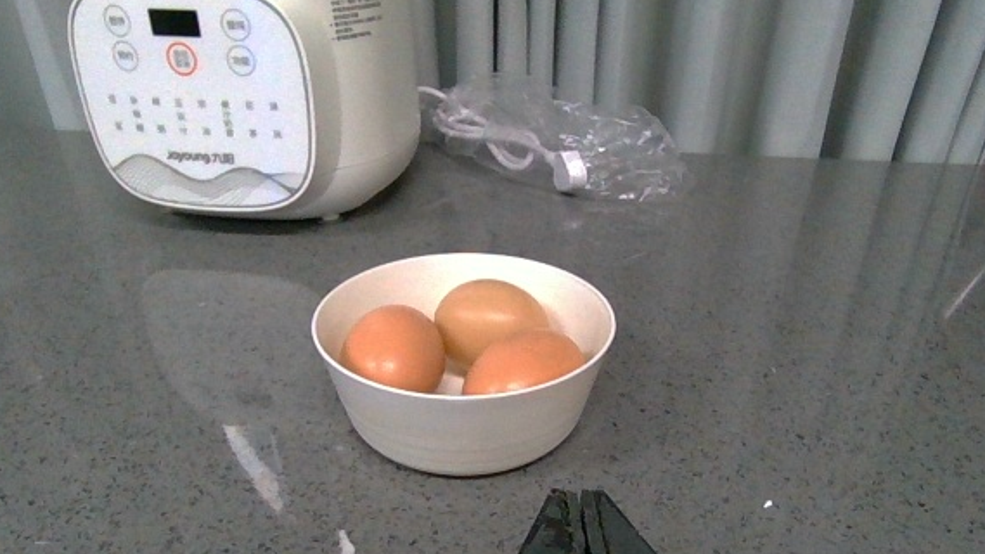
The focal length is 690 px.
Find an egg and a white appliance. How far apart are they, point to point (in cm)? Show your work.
Egg: pixel (393, 345), depth ≈ 26.8 cm
White appliance: pixel (244, 59), depth ≈ 39.8 cm
Offset in the image plane ≈ 20.0 cm
Depth offset = 39.8 − 26.8 = 13.0 cm
Total distance = √(offset in the image plane² + depth offset²) = √(20.0² + 13.0²) = 23.9 cm
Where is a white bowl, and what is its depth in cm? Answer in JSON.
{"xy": [452, 433], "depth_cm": 23.8}
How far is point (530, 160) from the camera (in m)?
0.585
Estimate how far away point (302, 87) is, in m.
0.406
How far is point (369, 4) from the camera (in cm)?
43.0
